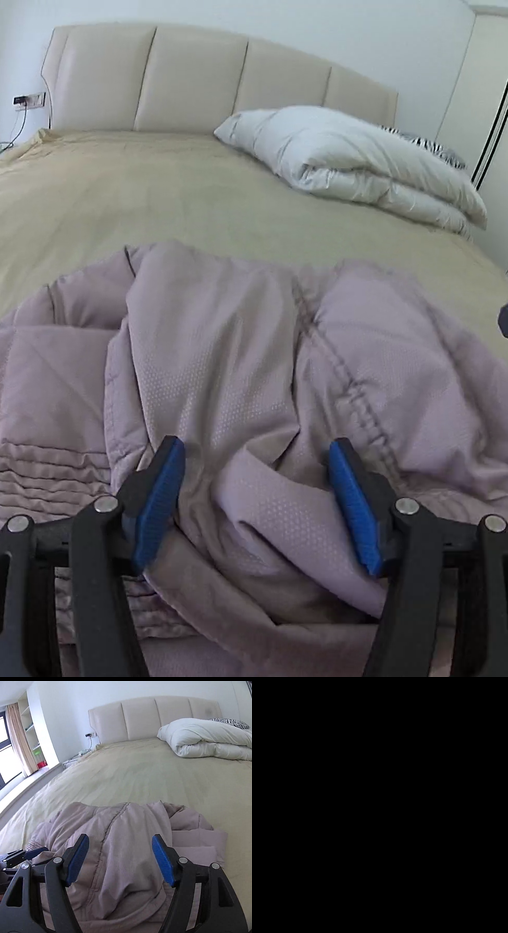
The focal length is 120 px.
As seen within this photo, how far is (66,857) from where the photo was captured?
0.238ft

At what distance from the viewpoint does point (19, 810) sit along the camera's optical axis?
19.79 inches

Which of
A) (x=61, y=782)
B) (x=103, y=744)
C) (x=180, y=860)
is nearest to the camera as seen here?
(x=180, y=860)

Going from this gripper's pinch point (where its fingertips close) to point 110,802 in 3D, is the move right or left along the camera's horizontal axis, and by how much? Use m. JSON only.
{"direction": "left", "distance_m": 0.046}

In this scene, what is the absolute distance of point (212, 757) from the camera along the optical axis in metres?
0.570

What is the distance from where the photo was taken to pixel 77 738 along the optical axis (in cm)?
164.3

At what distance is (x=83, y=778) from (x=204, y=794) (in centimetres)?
60.0

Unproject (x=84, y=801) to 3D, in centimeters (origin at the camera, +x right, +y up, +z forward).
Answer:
(-15.9, 2.0, 43.8)

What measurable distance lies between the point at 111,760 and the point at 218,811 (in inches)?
29.51

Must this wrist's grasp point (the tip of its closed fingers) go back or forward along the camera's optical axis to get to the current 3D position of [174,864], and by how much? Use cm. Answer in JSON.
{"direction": "back", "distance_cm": 6.1}

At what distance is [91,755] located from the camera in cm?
118.3

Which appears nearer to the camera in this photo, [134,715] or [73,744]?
[134,715]

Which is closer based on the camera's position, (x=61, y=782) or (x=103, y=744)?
(x=61, y=782)

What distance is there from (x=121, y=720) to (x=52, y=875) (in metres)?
1.656

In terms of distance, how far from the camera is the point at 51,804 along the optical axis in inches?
18.54

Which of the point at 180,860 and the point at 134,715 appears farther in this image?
the point at 134,715

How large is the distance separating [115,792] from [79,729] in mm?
1755

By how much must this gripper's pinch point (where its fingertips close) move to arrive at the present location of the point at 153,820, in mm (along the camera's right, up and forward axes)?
(49, 14, 58)

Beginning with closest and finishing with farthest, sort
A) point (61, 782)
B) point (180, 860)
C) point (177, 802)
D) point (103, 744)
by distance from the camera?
point (180, 860)
point (177, 802)
point (61, 782)
point (103, 744)

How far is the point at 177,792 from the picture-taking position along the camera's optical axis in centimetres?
37.4

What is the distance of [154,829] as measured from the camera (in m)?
0.173

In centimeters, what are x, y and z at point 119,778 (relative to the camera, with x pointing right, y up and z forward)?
(-2.9, 13.1, 54.2)

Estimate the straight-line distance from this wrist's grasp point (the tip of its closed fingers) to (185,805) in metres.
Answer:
0.264

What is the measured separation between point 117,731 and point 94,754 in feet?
1.788

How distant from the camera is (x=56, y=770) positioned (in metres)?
1.547

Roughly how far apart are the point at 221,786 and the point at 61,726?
2.212 m

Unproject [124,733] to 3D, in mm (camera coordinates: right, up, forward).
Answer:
(-10, 945, 1351)
